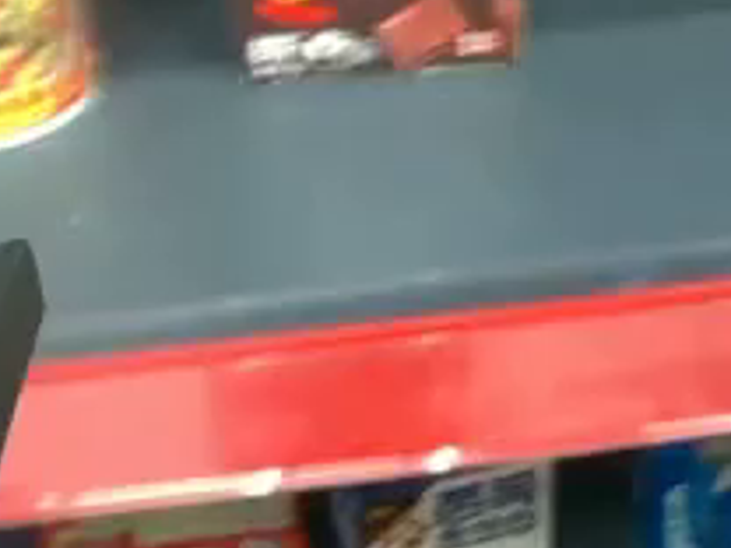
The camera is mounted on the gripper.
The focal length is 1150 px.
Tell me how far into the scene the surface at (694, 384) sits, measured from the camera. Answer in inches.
11.7in
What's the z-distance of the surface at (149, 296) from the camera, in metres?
0.295m
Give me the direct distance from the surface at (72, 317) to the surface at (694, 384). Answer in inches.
6.3in
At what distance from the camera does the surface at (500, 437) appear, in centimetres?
29.8cm
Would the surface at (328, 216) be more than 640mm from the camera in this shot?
Nope
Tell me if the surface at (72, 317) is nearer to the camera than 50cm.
Yep
